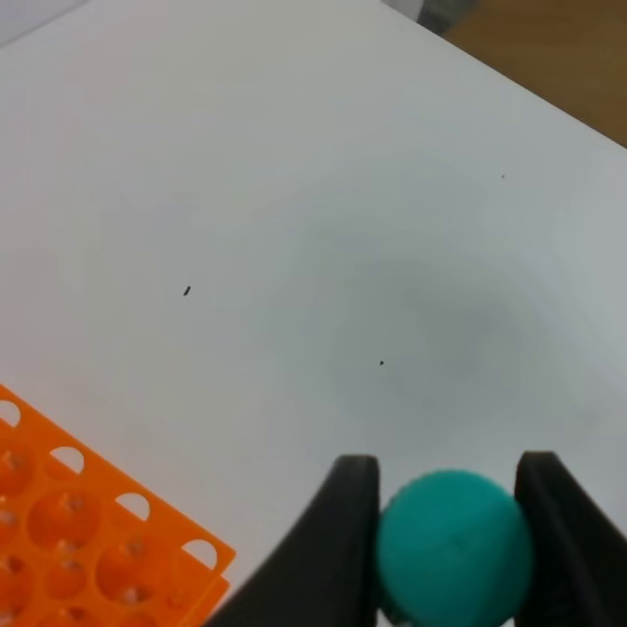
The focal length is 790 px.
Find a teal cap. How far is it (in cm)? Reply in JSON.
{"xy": [455, 555], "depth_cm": 9.4}
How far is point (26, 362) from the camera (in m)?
0.398
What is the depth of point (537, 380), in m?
0.445
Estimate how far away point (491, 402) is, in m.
0.432
